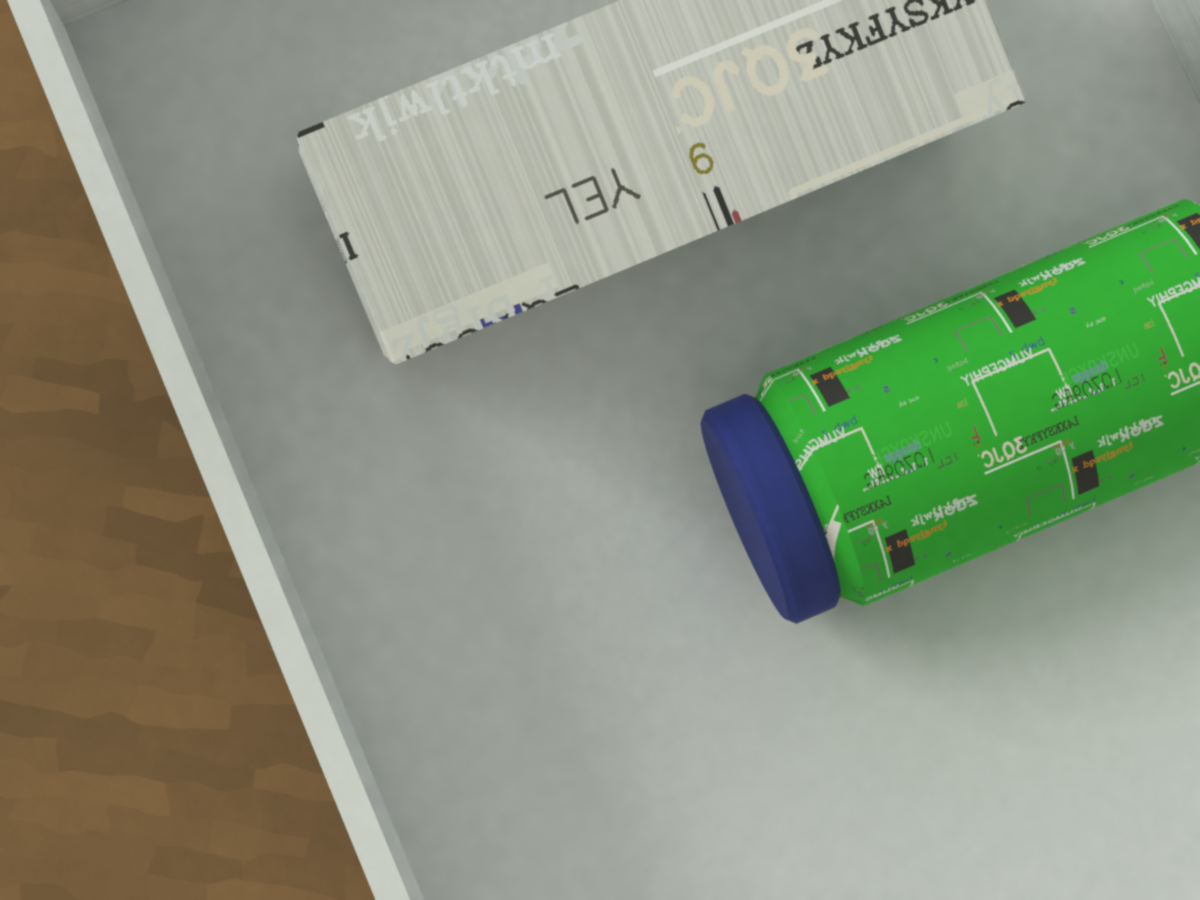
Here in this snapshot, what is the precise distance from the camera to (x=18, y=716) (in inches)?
31.56

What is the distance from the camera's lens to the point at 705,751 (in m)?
0.798

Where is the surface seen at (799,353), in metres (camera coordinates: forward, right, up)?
(0.816, 0.055, 0.027)

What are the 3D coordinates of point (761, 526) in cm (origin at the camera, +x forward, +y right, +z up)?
(74.6, 4.1, -1.9)

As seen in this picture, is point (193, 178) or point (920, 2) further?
point (193, 178)

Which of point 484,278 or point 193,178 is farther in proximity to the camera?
point 193,178

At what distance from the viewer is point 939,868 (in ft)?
2.601

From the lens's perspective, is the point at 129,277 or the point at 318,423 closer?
the point at 129,277

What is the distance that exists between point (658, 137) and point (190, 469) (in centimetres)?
17.3

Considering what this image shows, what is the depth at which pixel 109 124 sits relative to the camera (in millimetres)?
826

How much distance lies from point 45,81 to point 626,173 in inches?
5.99

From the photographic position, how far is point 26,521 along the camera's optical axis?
0.810 metres

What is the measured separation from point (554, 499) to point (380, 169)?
0.125 meters

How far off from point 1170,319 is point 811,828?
16.7cm

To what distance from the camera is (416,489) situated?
809 millimetres

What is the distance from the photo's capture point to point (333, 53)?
830mm

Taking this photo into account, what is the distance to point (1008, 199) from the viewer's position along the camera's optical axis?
823 millimetres
